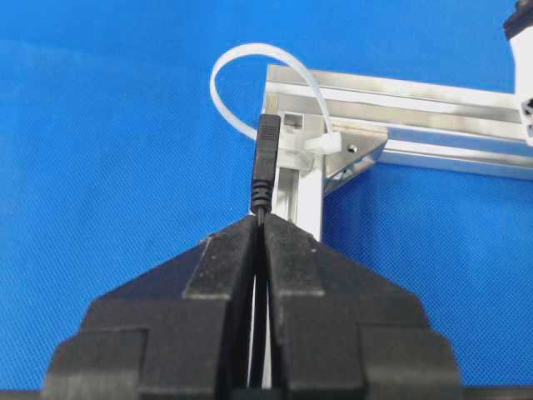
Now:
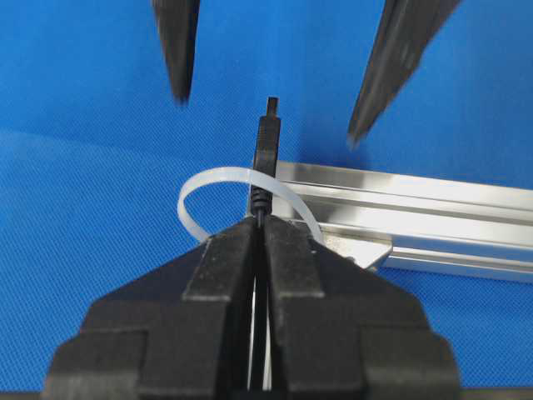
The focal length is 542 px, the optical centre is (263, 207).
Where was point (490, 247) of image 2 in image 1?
[470, 138]
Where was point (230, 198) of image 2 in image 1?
[248, 106]
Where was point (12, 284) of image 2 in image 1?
[63, 171]
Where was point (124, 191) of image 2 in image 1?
[156, 99]
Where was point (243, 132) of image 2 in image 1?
hidden
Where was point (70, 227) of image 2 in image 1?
[110, 127]
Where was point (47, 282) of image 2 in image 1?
[93, 170]
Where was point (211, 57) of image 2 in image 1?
out of view
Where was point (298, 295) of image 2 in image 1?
on the gripper
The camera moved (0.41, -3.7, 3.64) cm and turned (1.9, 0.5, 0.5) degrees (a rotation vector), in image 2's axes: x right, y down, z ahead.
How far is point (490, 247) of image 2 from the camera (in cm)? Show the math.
Match in image 1: (470, 138)
Lens distortion: small
Corrected for the turn = (470, 138) rotated by (-1.9, -0.5, -0.5) degrees = (463, 155)
Shift in y = 155 - 247 = -92 px
Pixels from centre = 155 - 207 = -52 px
Depth = (focal length * move down - pixels from centre * move ahead) / shift = (542 * (-3.7) - (-52) * 3.64) / (-92) = (-2005.4 - (-189.28)) / (-92) = -1816.12 / (-92) = 19.7 cm
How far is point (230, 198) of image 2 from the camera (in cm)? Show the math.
Match in image 1: (248, 106)
Lens distortion: small
Corrected for the turn = (248, 106) rotated by (-1.9, -0.5, -0.5) degrees = (243, 125)
Shift in y = 125 - 198 = -73 px
Pixels from centre = 125 - 207 = -82 px
Depth = (focal length * move down - pixels from centre * move ahead) / shift = (542 * (-3.7) - (-82) * 3.64) / (-73) = (-2005.4 - (-298.48)) / (-73) = -1706.92 / (-73) = 23.4 cm
